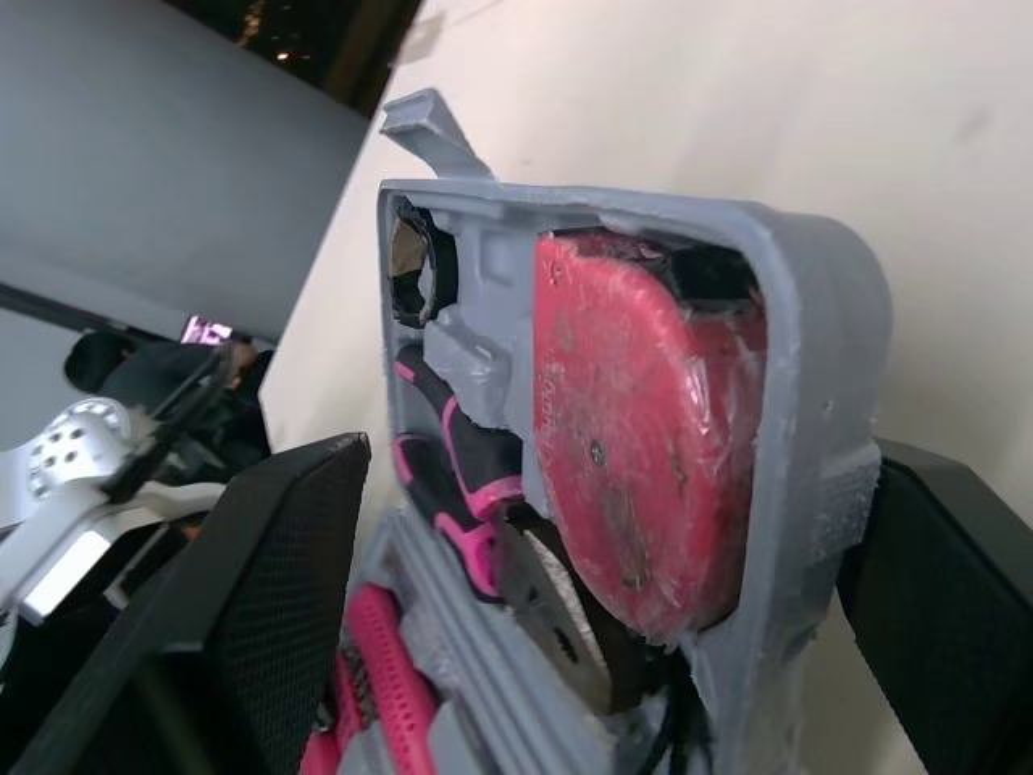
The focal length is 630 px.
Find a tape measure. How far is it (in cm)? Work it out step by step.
Pixel: (628, 435)
Edges: (645, 635), (651, 247)
Size in pixels = sqrt((651 - 645)^2 + (635 - 247)^2) = 388 px
Physical size ≈ 5.3 cm
Distance = focal length * physical size / size in pixels = 630 * 5.3 / 388 = 8.6 cm
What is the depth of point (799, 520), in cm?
6.7
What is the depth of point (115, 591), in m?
0.23
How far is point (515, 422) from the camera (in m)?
0.14
